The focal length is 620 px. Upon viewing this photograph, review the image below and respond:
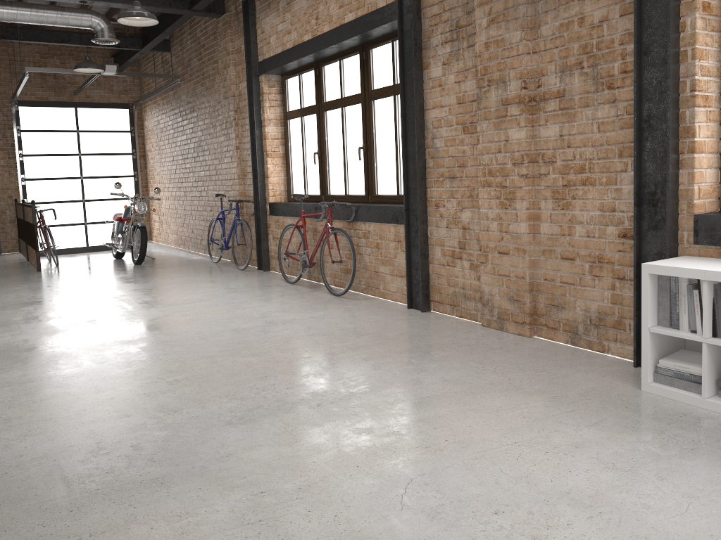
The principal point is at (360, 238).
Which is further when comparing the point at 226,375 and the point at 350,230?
the point at 350,230

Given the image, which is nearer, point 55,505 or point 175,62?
point 55,505

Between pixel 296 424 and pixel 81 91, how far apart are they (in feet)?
38.6

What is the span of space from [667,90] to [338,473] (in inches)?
104

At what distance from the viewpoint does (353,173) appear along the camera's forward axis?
6868 mm

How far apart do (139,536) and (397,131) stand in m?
4.62

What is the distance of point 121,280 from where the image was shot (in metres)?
8.06

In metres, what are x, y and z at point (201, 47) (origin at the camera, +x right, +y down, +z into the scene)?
(-2.52, -3.02, 9.85)

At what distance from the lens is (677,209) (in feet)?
11.4

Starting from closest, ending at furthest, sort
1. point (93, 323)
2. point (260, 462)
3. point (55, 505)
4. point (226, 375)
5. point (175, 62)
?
point (55, 505), point (260, 462), point (226, 375), point (93, 323), point (175, 62)

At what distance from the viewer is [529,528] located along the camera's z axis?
2.08 metres

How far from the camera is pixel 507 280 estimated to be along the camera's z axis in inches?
180

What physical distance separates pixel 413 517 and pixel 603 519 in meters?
0.64

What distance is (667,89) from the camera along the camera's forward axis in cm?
342

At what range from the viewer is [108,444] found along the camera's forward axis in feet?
9.55

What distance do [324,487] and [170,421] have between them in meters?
1.11

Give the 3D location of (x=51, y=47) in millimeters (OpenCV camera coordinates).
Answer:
(-6143, -3806, 12408)

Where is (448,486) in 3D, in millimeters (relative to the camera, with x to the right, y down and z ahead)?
(338, 950, 2388)

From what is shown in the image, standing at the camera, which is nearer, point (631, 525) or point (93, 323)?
point (631, 525)

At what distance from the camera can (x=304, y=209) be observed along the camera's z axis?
24.0 ft

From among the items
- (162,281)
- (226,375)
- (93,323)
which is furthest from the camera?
(162,281)

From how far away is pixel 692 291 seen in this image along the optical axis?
3103 mm

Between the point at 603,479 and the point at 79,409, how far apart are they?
8.69 ft
